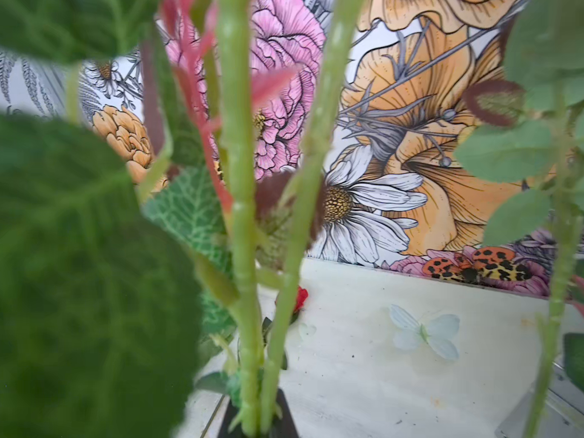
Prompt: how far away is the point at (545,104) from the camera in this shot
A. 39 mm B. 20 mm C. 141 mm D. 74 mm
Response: C

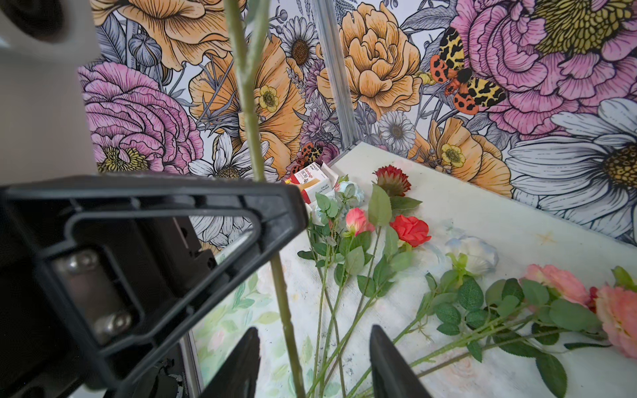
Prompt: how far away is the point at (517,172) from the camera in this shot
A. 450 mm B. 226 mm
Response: A

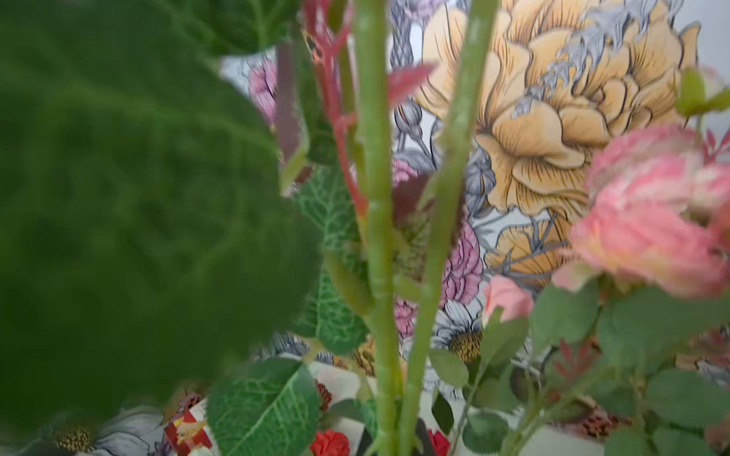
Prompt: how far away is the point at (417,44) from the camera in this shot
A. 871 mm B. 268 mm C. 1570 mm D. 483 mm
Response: D

